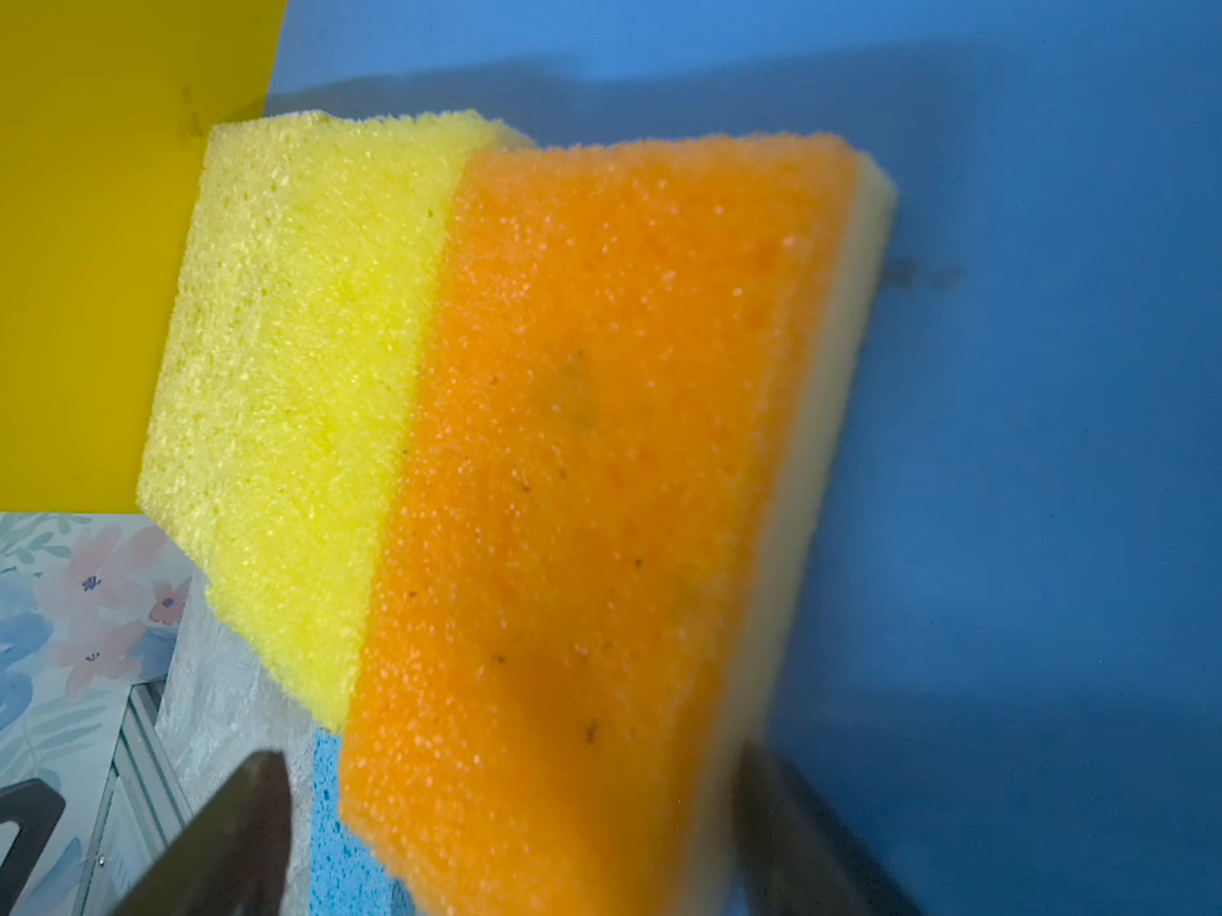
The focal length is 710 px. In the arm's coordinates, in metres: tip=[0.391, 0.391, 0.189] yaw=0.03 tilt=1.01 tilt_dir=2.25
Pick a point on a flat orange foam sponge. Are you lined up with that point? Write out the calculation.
Flat orange foam sponge: at (595, 467)
Where the gripper would land if lowered vertically: (535, 782)
Offset right in the picture ≈ 0.014 m
Offset up in the picture ≈ 0.039 m
Picture right, in the arm's axes = (cos(yaw), sin(yaw)) = (cos(0.03), sin(0.03)) = (1.000, 0.030)
Picture up, in the arm's axes = (-sin(yaw), cos(yaw)) = (-0.030, 1.000)
Move = offset right × picture right + offset up × picture up = 0.014 × (1.000, 0.030) + 0.039 × (-0.030, 1.000) = (0.013, 0.039) m
Goal = tip + move = (0.391, 0.391) + (0.013, 0.039) = (0.404, 0.430) m
Length of the move = √(0.013² + 0.039²) = 0.041 m
Lined up (within 0.02 m)? 0.041 ≥ 0.02, so no
